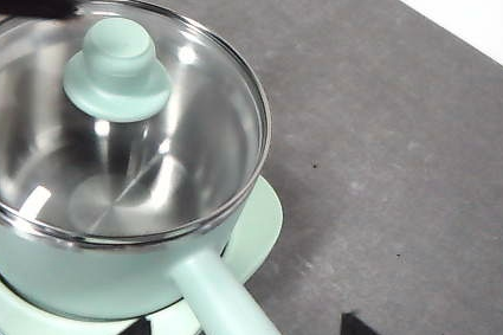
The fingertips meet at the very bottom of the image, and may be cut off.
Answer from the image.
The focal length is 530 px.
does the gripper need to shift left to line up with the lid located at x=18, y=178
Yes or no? yes
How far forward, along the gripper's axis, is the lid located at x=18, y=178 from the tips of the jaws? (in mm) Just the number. 143
